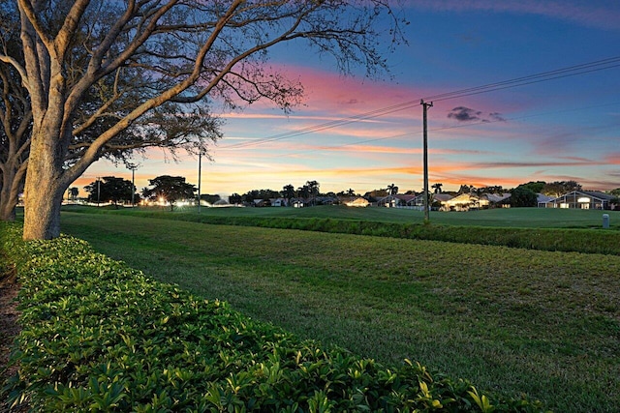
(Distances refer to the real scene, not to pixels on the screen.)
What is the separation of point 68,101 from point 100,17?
507 cm

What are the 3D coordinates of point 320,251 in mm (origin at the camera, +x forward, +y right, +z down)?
(14742, 375, 1677)

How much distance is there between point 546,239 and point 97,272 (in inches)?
656

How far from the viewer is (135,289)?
4.18m

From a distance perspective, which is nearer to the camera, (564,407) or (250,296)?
(564,407)

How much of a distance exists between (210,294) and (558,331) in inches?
231

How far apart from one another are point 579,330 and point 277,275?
21.1ft

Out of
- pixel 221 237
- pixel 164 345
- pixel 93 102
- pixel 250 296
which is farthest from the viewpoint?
pixel 221 237

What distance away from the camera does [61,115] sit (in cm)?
983

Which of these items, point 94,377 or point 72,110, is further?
point 72,110

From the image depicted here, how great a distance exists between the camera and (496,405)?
1749 mm

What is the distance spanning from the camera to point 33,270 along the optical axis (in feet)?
19.0

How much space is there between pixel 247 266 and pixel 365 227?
41.6ft

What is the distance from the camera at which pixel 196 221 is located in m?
38.4

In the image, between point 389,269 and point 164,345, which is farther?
point 389,269

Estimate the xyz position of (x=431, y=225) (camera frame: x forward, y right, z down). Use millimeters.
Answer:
(21203, 6440, 1026)

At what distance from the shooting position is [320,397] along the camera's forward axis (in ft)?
5.65

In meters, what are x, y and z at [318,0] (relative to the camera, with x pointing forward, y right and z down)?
(8.39, 0.17, -4.33)

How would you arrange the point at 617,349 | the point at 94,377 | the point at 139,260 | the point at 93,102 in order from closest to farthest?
the point at 94,377, the point at 617,349, the point at 139,260, the point at 93,102

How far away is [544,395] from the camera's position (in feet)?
12.4

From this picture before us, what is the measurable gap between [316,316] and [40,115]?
888 cm

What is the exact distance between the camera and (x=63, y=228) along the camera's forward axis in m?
23.9

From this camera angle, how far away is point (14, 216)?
689 inches
